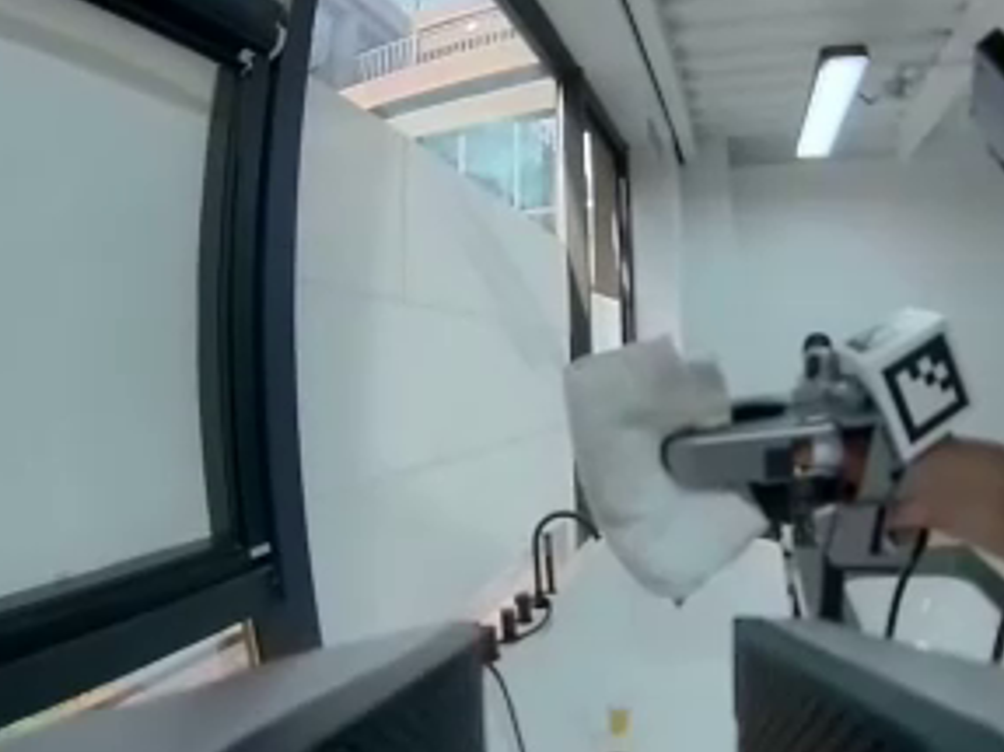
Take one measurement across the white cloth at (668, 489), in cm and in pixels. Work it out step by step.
Physical size ≈ 14.8 cm
Endpoints: (628, 348), (697, 587)
Apparent size = sqrt((697 - 628)^2 + (587 - 348)^2) = 249 px
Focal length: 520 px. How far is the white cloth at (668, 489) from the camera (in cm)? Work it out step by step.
Distance from the camera = focal length * physical size / apparent size = 520 * 14.8 / 249 = 30.9 cm
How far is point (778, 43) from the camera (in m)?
1.975
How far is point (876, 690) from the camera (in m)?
0.070
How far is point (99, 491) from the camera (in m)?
0.458
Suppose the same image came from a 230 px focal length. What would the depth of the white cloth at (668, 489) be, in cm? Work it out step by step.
Distance from the camera = focal length * physical size / apparent size = 230 * 14.8 / 249 = 13.7 cm
